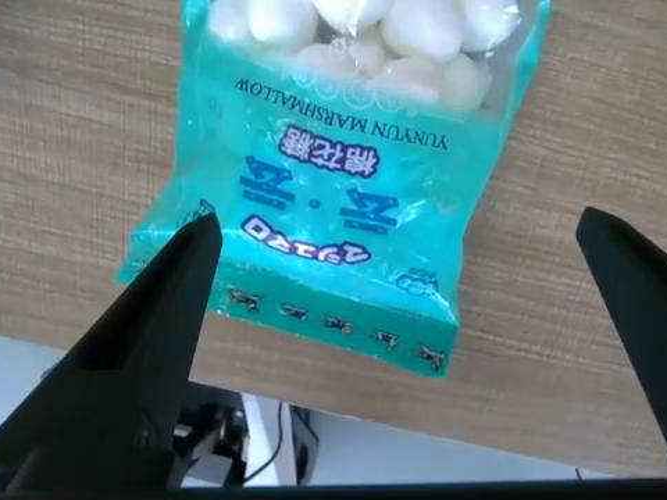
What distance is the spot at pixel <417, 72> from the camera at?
145 millimetres.

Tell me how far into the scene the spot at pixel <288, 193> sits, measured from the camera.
157 millimetres.

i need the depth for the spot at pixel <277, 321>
185 millimetres.

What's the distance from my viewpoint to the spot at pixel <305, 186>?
155 millimetres.

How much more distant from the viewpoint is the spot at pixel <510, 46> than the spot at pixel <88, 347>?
77 millimetres.

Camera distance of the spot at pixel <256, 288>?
185 millimetres.

